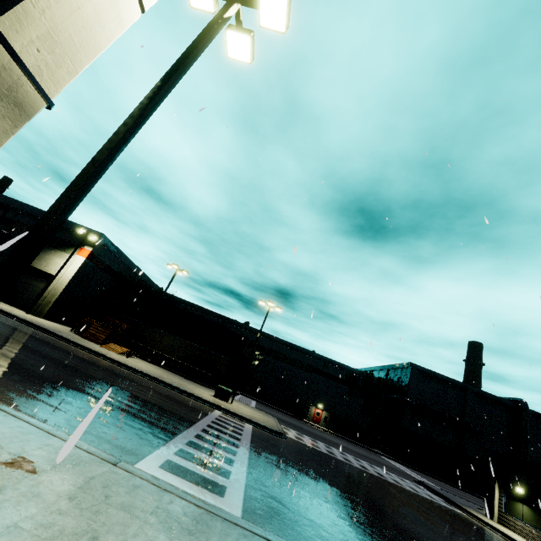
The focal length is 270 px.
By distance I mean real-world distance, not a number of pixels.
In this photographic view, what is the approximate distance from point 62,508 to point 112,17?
747 centimetres

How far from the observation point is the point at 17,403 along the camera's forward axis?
7312 mm

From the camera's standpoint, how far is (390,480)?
21.4m

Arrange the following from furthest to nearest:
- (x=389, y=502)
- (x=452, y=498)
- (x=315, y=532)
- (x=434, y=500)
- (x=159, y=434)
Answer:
(x=452, y=498), (x=434, y=500), (x=389, y=502), (x=159, y=434), (x=315, y=532)

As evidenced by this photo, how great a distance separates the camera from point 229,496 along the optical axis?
7160mm

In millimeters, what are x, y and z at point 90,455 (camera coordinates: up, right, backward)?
(-3899, -3792, -5711)

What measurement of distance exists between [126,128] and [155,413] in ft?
39.0

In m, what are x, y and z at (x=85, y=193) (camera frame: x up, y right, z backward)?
(1.14, -2.74, -4.02)

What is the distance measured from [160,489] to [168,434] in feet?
16.5

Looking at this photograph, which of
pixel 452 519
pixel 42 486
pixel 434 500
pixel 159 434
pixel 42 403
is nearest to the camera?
pixel 42 486

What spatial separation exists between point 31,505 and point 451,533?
1793 centimetres

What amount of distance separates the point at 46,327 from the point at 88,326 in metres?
4.67

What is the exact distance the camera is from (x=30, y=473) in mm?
4375

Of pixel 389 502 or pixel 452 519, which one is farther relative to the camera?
pixel 452 519

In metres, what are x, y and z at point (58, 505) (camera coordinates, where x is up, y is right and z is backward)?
(-3.44, -3.10, -3.96)

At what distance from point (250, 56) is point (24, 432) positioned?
9.98 meters

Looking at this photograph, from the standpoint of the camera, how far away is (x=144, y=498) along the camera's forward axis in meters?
5.02

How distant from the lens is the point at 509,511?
20453mm

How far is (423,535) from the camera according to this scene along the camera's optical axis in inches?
428

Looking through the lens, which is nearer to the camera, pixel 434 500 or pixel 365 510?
pixel 365 510

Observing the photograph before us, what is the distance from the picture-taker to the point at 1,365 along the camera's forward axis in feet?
32.0

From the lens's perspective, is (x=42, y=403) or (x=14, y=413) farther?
(x=42, y=403)

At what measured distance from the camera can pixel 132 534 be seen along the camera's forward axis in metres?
4.00
